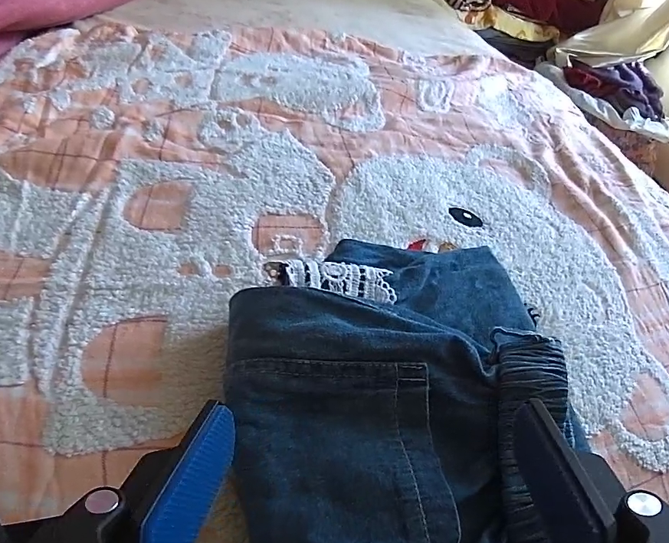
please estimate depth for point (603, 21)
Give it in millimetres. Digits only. 1445
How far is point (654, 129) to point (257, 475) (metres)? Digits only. 1.624
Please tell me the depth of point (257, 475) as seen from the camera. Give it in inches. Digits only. 6.8
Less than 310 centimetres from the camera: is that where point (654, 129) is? Yes.
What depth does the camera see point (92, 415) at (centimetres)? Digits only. 19.8
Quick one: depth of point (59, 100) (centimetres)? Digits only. 37.6
